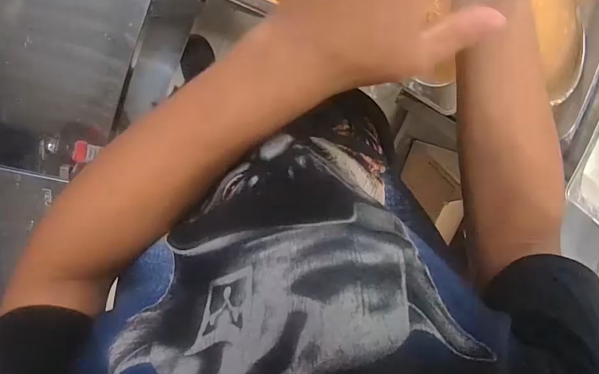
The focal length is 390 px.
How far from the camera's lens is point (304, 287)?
131 mm

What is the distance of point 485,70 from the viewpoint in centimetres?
24.8

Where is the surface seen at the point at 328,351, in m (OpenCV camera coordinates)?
(0.010, 0.046, 0.103)

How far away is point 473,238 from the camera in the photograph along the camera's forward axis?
0.320 m

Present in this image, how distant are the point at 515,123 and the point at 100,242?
0.960 feet

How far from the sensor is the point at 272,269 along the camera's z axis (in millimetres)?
148

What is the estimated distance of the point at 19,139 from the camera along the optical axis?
441mm

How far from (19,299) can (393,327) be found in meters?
0.244

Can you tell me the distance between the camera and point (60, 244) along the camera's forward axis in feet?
0.713

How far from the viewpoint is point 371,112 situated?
448mm

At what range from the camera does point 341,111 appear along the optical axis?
38.4 centimetres

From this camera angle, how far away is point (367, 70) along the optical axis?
216mm

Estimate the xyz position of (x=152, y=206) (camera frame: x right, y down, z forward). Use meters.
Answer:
(-0.087, 0.012, 0.224)

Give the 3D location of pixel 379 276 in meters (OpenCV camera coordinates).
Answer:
(0.030, 0.032, 0.138)
